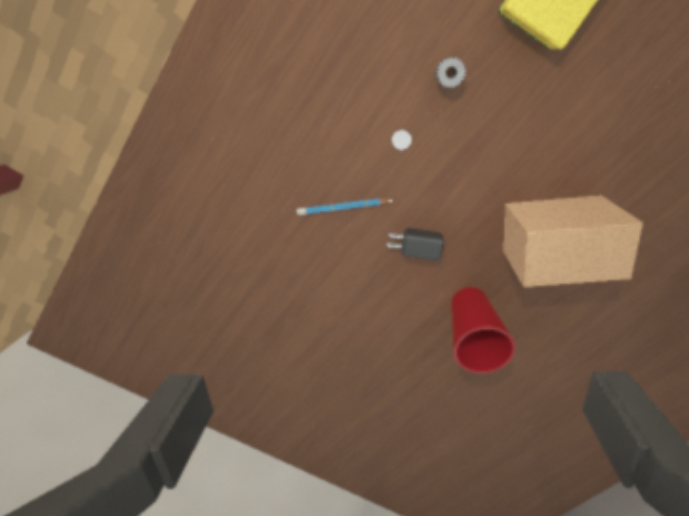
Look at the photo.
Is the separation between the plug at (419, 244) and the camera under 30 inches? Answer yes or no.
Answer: Yes.
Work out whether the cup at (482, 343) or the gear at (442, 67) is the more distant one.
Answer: cup
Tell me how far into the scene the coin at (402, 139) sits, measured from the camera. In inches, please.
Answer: 14.2
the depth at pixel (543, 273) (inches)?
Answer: 13.4
